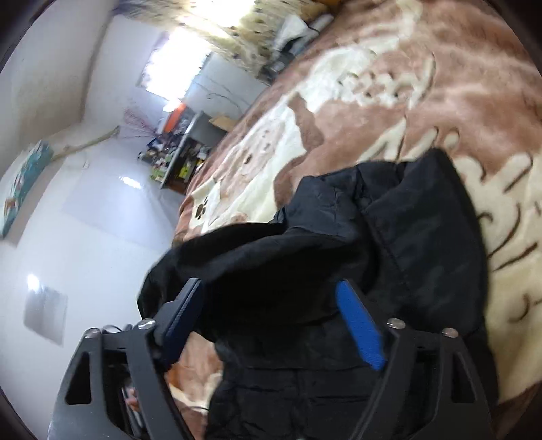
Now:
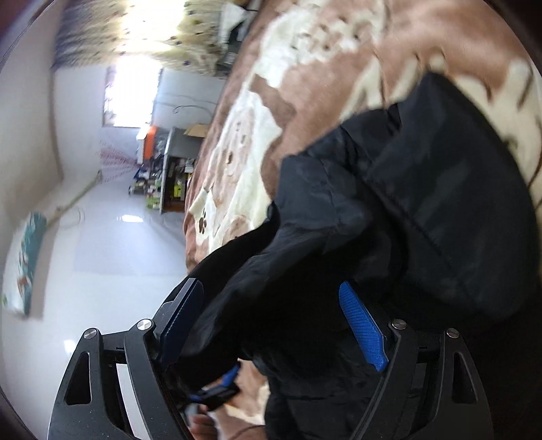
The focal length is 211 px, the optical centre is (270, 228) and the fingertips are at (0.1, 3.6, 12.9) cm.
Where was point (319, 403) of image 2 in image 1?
[268, 395]
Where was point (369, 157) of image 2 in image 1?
[371, 197]
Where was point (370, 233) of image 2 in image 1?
[357, 247]
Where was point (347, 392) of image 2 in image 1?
[300, 387]
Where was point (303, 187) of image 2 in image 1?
[315, 203]
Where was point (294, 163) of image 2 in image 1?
[311, 183]
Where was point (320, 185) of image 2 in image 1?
[328, 206]
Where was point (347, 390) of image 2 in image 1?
[300, 384]
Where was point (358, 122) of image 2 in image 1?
[371, 168]
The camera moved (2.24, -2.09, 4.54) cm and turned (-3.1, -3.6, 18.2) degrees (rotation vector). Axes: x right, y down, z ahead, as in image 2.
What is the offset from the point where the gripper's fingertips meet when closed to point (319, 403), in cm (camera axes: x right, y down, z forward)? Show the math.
Same point in image 1: (268, 395)
Lens distortion: too large to triangulate
Depth ≈ 21.3 cm
Right of the camera ≈ 7.0 cm
Down from the camera ≈ 24.9 cm
Offset = (right, down, depth) − fingertips = (7.0, 24.9, 21.3) − (0.1, 3.6, 12.9) = (6.9, 21.3, 8.4) cm
Between the fingers? no
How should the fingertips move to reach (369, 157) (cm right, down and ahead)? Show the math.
Same point in image 1: (371, 197)
Lens distortion: too large to triangulate
Depth ≈ 17.3 cm
Right of the camera ≈ 9.3 cm
Down from the camera ≈ -6.6 cm
Offset = (right, down, depth) − fingertips = (9.3, -6.6, 17.3) − (0.1, 3.6, 12.9) = (9.2, -10.2, 4.4) cm
Between the fingers? no
